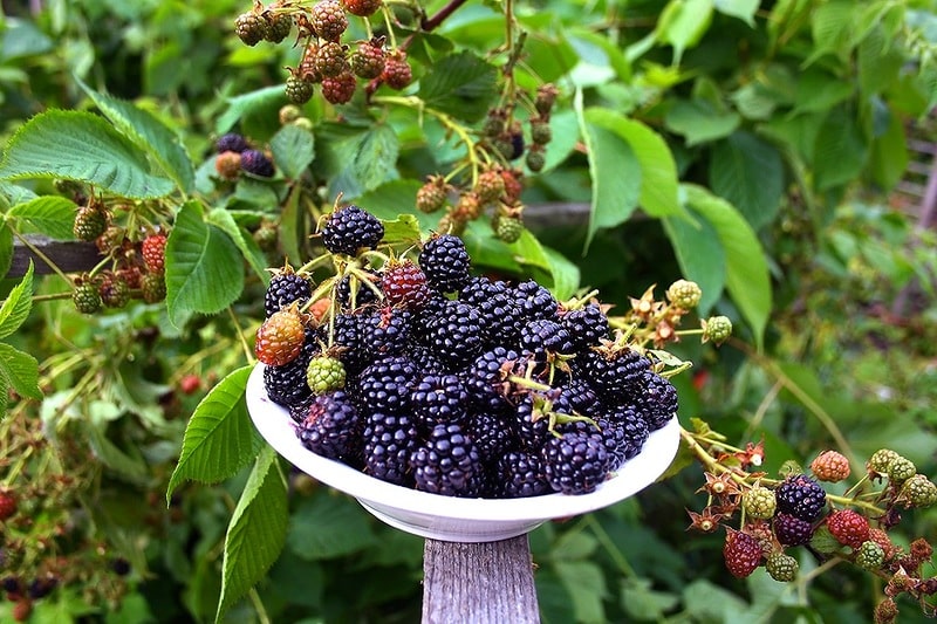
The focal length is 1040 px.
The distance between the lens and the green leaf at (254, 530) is 45.0 cm.
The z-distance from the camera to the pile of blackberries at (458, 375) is 38.1 cm.
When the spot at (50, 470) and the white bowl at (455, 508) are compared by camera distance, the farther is the spot at (50, 470).
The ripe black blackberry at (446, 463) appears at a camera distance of 35.0 cm.
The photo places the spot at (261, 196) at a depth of 54.8 cm.
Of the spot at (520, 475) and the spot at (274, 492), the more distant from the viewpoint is the spot at (274, 492).
